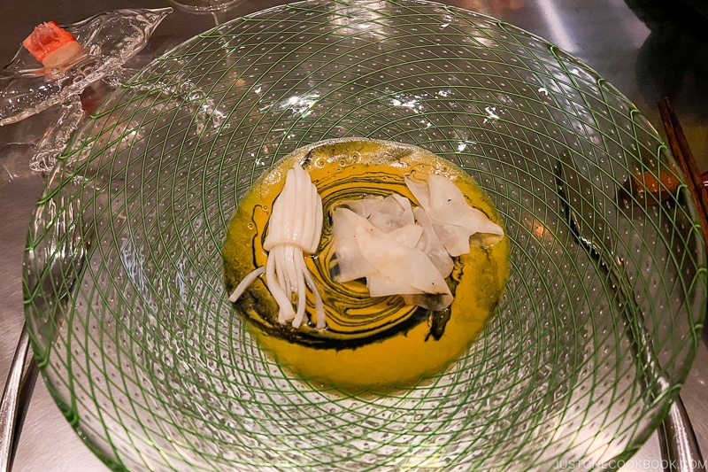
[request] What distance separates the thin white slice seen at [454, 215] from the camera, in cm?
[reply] About 26.3 centimeters from the camera.
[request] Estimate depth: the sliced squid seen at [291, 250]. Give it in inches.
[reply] Close to 10.3 inches.
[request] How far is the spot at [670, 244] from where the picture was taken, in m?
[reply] Approximately 0.224 meters.
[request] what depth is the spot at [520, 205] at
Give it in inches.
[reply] 10.5 inches, roughly.
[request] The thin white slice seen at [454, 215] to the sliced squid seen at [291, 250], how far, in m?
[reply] 0.065 meters or so.
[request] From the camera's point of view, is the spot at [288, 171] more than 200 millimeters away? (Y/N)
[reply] Y.
